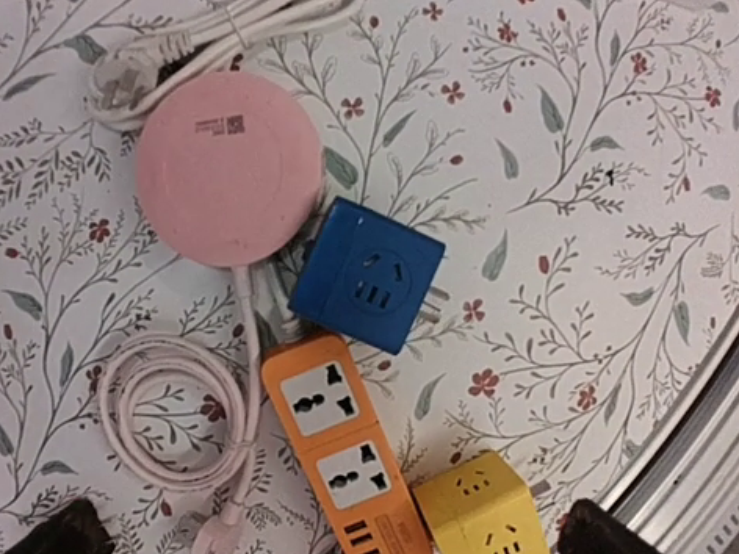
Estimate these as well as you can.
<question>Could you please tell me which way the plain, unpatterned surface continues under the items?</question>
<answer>The surface isn't plain; it has a floral pattern.</answer>
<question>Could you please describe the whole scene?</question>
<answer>Several electrical items with sockets and cords lie on a white surface with a floral pattern, including a blue cube, a yellow block and an orange strip. A round pink device with a coiled pink cord is on the left, and a bundled white cord is near the top. Metallic rails run along the lower right edge.</answer>
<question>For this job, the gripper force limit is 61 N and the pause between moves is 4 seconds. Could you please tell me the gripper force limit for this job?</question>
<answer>The gripper force limit is 61 N.</answer>
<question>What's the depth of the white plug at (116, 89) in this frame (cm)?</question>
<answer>24.7 cm</answer>
